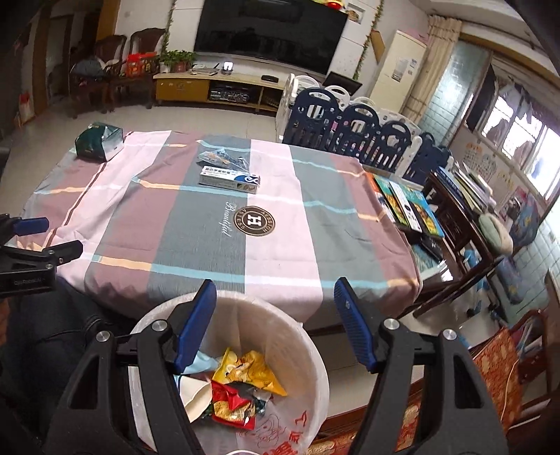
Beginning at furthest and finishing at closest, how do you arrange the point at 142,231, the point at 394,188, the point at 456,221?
the point at 456,221, the point at 394,188, the point at 142,231

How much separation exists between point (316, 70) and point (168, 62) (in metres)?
1.754

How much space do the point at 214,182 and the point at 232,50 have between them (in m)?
2.440

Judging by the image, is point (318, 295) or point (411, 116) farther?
point (411, 116)

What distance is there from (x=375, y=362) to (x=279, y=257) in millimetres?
323

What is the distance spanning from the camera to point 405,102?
2.087 m

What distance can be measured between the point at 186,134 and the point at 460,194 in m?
1.106

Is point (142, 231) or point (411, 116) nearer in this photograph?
point (142, 231)

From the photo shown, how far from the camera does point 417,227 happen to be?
0.509 meters

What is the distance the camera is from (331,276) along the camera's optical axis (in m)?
0.378

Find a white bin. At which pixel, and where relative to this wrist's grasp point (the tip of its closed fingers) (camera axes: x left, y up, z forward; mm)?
(280,336), offset (-4, -134, 177)

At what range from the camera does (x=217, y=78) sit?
71.52 inches

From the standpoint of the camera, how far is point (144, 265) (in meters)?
0.297

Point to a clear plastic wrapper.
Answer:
(224, 156)

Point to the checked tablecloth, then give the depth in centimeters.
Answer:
(210, 245), 36.2 centimeters

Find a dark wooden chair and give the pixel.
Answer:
(466, 228)

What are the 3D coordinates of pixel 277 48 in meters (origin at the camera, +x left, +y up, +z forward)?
(-0.003, 2.100, 1.889)

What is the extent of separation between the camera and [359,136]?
5.174 ft

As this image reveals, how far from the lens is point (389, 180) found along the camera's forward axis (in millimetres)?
693

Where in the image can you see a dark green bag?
[100,140]

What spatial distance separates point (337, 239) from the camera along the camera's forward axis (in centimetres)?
44.4

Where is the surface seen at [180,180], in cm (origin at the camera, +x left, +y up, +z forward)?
(22.5, 10.7, 45.4)
